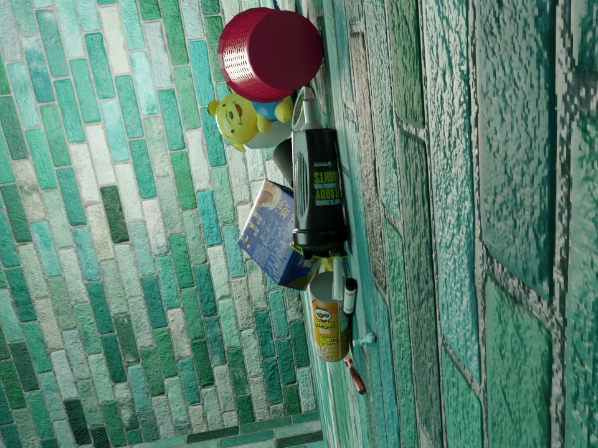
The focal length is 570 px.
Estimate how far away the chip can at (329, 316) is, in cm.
115.3
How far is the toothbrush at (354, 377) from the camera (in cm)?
116.7
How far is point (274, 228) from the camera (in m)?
1.103
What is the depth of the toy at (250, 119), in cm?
134.8
